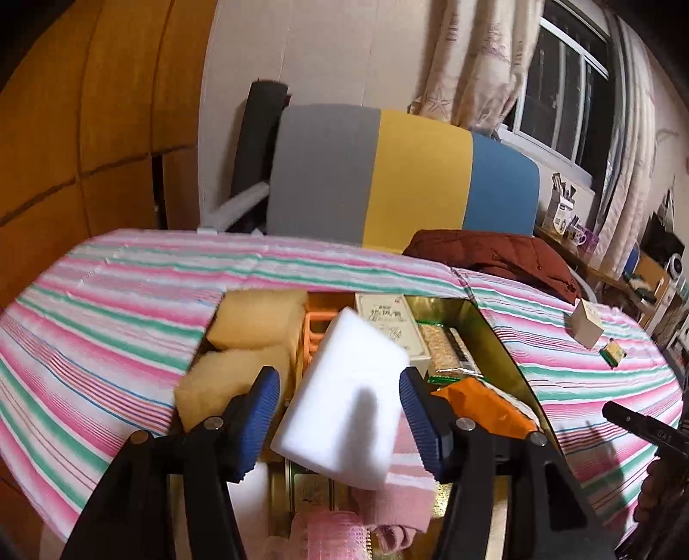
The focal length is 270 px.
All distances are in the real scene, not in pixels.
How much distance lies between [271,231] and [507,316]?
0.86m

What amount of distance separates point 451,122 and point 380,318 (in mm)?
1144

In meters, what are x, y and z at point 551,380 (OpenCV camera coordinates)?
(0.276, 0.103, 0.250)

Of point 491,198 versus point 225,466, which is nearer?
point 225,466

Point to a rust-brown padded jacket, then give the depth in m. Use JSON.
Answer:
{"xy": [495, 259], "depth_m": 0.498}

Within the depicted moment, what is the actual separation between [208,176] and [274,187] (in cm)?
55.5

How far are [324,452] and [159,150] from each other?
1196mm

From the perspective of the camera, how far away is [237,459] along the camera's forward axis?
6.4 cm

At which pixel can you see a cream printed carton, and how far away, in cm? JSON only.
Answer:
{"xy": [388, 323], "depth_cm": 22.4}

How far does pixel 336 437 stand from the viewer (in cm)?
11.2

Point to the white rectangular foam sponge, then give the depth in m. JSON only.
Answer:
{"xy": [349, 401], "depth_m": 0.126}

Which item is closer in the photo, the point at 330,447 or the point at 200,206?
the point at 330,447

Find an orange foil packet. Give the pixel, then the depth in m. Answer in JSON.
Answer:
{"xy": [482, 405], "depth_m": 0.147}

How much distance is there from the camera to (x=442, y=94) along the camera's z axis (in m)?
0.81

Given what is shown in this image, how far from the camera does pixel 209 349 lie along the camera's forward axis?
0.19 m

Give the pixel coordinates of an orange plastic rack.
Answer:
(315, 332)

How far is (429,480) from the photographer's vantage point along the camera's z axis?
117 mm

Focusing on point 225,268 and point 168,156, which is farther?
point 168,156

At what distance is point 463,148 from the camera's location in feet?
2.67

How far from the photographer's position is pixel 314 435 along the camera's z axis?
108 millimetres

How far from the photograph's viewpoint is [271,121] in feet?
2.85

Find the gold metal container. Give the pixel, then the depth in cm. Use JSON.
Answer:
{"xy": [495, 340], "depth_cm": 22.6}

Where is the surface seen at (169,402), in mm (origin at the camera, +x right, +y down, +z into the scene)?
(-150, 91, 189)
